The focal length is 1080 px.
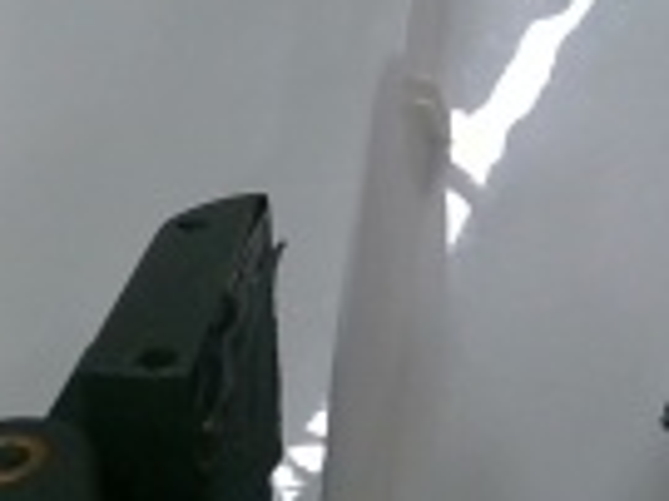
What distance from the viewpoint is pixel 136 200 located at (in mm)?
154

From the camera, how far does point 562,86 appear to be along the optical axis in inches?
5.77

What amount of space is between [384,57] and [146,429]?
87 mm

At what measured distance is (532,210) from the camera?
14.3cm

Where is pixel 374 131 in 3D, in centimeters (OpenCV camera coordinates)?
(0.6, -1.6, 15.0)

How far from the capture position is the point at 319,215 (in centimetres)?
14.9

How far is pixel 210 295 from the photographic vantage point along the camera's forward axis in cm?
8.9

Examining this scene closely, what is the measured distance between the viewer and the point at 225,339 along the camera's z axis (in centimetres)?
8.7

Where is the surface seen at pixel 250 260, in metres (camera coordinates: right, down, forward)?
(-0.007, 0.001, 0.098)

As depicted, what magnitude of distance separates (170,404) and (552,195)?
7.9 cm

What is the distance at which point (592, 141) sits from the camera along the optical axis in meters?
0.144

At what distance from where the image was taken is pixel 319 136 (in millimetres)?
152

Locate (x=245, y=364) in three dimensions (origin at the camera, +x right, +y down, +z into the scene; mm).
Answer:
(-7, 10, 91)

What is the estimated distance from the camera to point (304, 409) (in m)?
0.143
